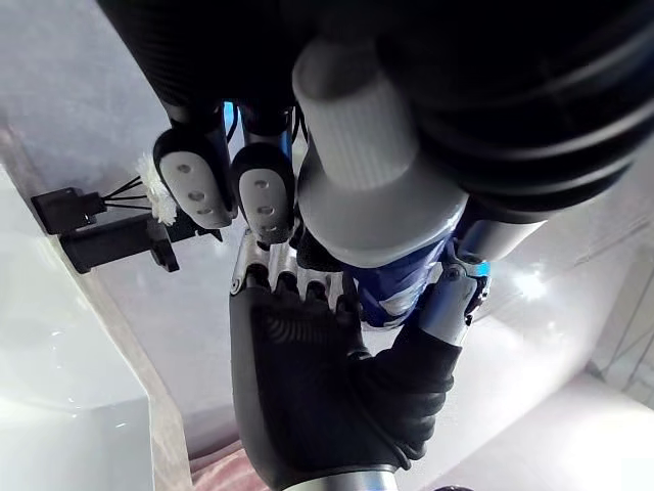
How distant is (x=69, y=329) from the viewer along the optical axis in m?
0.34

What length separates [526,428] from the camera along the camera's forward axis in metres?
1.25

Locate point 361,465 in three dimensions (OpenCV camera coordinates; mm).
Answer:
(10, 79, 113)

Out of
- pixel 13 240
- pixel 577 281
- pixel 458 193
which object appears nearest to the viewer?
pixel 458 193

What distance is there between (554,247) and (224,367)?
98.1cm

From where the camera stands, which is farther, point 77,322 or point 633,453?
point 633,453

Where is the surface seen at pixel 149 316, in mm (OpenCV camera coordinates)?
(-296, 101, 491)

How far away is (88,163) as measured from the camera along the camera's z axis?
1.252 ft

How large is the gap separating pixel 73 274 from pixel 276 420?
0.35 meters

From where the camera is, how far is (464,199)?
70 millimetres

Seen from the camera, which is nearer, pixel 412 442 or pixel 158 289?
pixel 412 442

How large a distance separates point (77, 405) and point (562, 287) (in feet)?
4.27

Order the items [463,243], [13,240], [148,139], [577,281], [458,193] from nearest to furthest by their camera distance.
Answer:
[458,193] → [463,243] → [13,240] → [148,139] → [577,281]

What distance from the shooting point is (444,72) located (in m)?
0.05

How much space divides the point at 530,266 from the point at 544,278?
0.368 feet

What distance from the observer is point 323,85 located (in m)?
0.06

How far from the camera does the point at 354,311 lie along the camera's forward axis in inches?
6.24

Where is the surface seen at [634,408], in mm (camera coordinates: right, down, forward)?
(1271, 656, 1260)

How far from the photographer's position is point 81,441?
0.34 m

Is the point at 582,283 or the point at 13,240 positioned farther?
the point at 582,283

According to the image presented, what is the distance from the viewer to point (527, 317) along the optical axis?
1.03 metres

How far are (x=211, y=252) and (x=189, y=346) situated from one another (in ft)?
0.59
